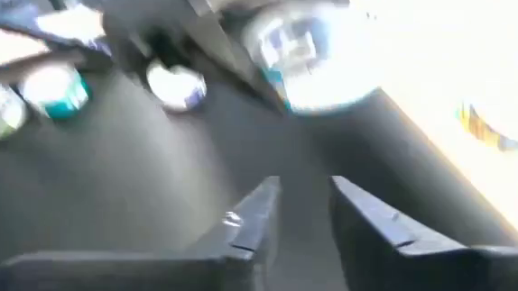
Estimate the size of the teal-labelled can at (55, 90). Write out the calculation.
Real size ≈ 9.4 cm
Edge pixels: (35, 69), (77, 112)
Size in the image = √((77 - 35)² + (112 - 69)²) = 60 px
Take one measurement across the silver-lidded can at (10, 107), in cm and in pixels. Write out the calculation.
Real size ≈ 7.5 cm
Edge pixels: (10, 88), (10, 133)
Size in the image = 133 - 88 = 45 px
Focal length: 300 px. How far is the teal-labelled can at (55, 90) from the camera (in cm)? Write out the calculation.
Depth = focal length × real size / size in the image = 300 × 9.4 / 60 = 47.0 cm
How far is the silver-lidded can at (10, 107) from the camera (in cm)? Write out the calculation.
Depth = focal length × real size / size in the image = 300 × 7.5 / 45 = 50.0 cm
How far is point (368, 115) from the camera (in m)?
0.466
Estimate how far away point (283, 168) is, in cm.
41.9
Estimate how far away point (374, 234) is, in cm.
6.7
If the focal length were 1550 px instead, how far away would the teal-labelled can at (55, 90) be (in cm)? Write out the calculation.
Depth = focal length × real size / size in the image = 1550 × 9.4 / 60 = 242.8 cm
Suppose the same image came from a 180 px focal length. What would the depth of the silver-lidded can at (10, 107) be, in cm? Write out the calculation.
Depth = focal length × real size / size in the image = 180 × 7.5 / 45 = 30.0 cm
